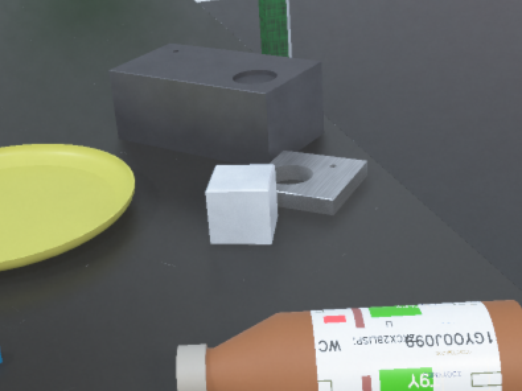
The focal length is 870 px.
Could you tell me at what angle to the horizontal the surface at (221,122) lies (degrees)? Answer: 90°
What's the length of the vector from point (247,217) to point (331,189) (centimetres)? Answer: 7.8 cm
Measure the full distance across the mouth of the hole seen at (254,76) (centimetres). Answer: 3.5 cm
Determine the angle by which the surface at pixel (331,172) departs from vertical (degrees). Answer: 89°
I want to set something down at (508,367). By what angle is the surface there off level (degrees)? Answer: 58°
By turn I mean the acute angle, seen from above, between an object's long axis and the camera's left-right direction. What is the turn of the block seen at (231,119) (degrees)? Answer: 33°
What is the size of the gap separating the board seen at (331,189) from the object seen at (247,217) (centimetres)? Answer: 1.5 cm
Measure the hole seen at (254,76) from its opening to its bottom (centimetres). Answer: 0.4 cm
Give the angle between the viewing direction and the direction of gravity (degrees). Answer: 64°
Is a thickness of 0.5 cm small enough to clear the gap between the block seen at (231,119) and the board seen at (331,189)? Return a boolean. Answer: false
